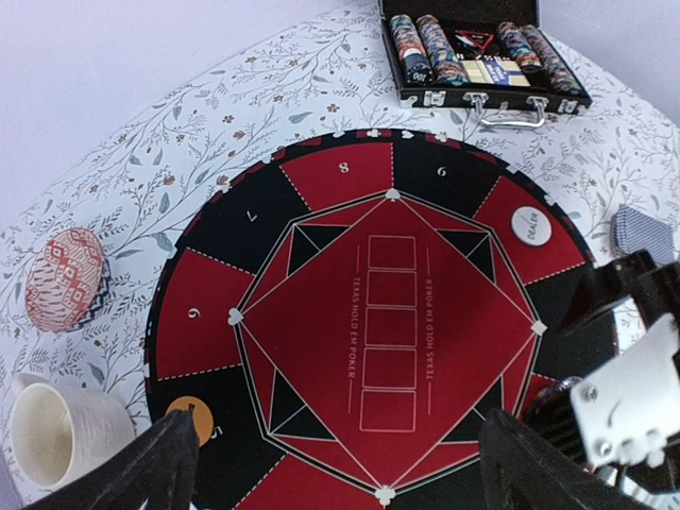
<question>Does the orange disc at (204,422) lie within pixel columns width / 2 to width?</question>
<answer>no</answer>
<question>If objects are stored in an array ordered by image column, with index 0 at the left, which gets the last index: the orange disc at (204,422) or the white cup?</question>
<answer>the orange disc</answer>
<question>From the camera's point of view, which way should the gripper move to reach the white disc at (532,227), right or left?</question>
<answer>right</answer>
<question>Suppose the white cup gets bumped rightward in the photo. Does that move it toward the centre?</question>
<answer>yes</answer>
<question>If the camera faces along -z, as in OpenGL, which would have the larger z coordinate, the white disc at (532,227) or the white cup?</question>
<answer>the white cup</answer>
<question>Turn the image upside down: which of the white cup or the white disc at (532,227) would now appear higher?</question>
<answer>the white cup</answer>
